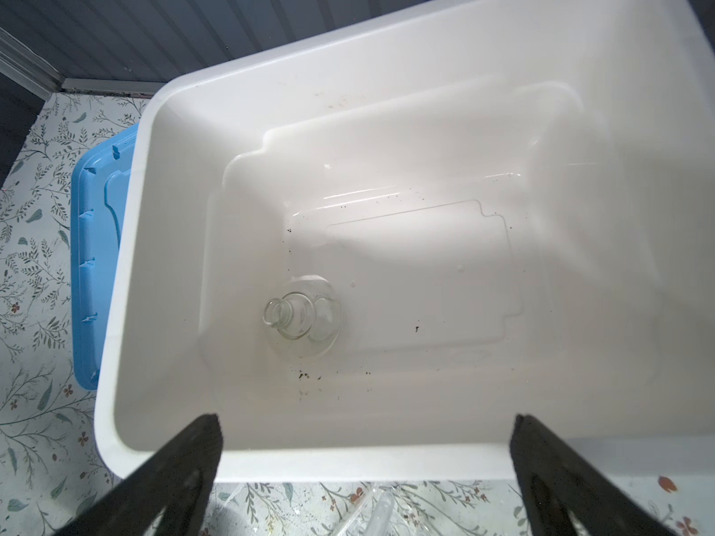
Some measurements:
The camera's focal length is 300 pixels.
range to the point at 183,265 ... 216 millimeters.
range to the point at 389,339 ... 305 millimeters.
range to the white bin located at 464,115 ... 243 millimeters.
